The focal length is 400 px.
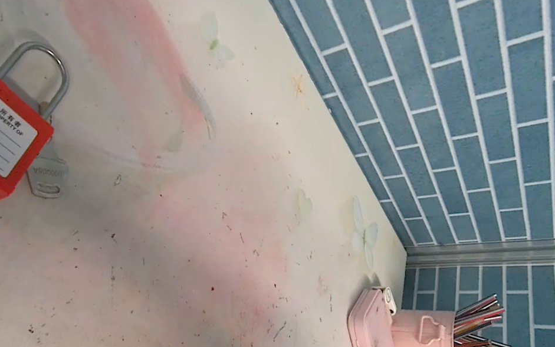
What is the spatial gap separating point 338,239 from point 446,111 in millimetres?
224

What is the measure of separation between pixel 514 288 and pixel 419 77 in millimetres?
443

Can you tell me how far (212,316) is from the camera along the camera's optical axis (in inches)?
12.89

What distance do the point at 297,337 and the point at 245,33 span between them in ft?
1.013

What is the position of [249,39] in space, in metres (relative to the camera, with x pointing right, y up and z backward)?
(-0.030, 0.124, -0.436)

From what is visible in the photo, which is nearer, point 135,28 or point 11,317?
point 11,317

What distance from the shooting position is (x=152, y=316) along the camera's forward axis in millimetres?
278

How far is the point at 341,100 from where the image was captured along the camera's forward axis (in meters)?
0.603

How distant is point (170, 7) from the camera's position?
348mm

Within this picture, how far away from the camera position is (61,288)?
9.09 inches

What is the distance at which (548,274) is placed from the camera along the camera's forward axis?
70.6cm

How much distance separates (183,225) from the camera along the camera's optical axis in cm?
31.9

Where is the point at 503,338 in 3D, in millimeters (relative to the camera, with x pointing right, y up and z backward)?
(405, -278, -675)

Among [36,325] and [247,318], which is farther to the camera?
[247,318]

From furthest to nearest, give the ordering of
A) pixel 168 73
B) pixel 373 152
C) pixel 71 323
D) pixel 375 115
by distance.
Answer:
pixel 373 152 → pixel 375 115 → pixel 168 73 → pixel 71 323

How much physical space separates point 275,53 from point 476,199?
17.30 inches

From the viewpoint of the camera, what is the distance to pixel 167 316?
0.948 feet

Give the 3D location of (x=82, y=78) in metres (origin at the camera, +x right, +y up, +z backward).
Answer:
(-0.127, 0.054, -0.270)

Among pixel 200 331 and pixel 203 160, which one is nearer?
pixel 200 331

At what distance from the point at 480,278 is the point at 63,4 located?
30.85 inches

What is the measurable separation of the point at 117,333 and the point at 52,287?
0.053m

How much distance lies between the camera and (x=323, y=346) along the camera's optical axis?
18.77 inches

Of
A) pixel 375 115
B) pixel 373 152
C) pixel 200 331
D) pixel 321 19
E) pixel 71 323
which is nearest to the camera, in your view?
pixel 71 323
